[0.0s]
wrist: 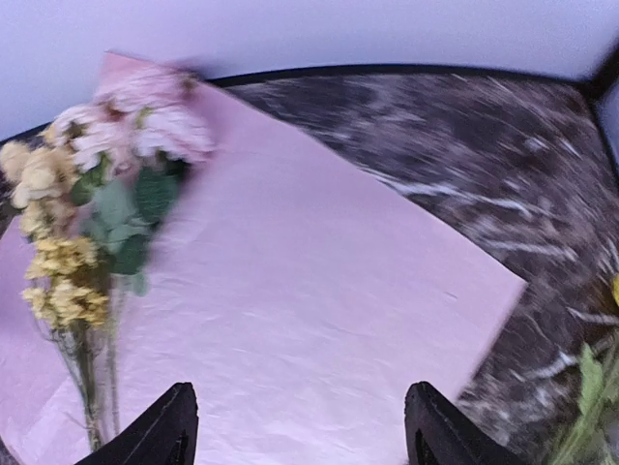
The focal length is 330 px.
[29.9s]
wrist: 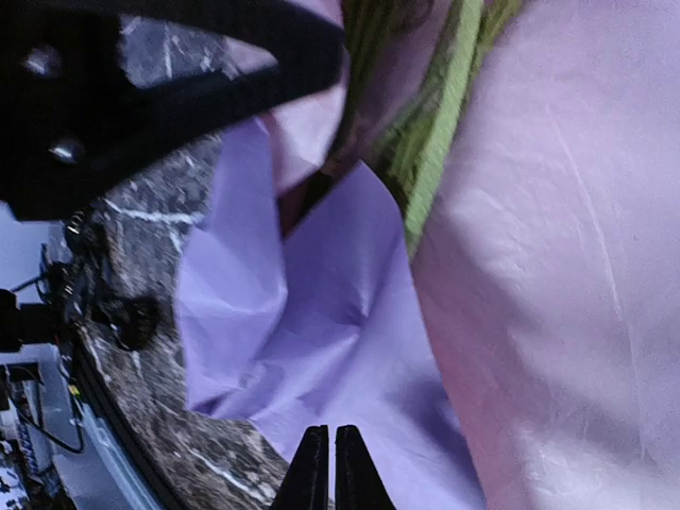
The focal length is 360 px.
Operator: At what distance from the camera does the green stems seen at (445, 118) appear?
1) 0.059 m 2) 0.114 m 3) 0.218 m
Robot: 2)
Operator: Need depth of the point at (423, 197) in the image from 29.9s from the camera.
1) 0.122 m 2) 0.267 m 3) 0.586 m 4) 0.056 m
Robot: 1)
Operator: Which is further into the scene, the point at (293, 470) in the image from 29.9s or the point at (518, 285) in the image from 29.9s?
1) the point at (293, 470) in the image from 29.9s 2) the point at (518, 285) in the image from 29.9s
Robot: 2)
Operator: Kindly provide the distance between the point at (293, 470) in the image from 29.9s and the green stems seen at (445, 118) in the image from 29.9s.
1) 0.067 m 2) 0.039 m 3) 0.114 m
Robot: 3)
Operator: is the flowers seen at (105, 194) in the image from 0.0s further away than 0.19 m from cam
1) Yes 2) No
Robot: 1)
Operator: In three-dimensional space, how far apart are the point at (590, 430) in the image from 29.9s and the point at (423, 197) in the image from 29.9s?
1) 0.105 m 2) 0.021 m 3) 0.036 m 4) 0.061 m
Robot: 1)
